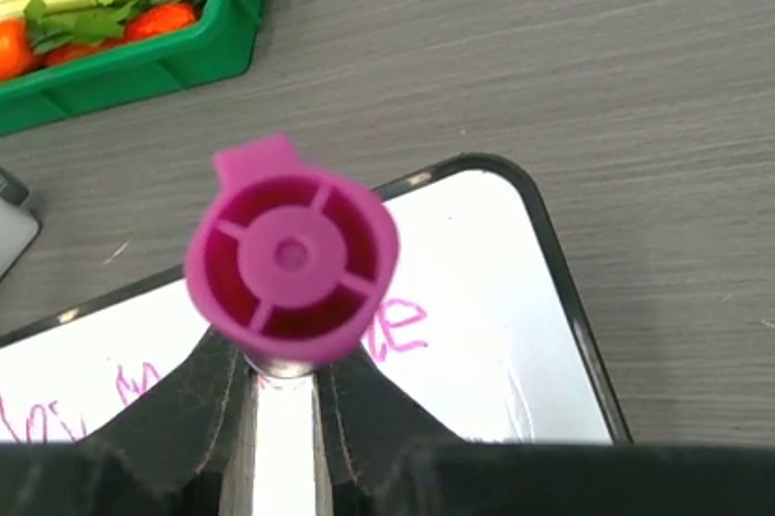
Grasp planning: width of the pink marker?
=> 1.5cm
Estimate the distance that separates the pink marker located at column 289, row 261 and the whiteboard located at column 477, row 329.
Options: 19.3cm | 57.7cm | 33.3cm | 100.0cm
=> 19.3cm
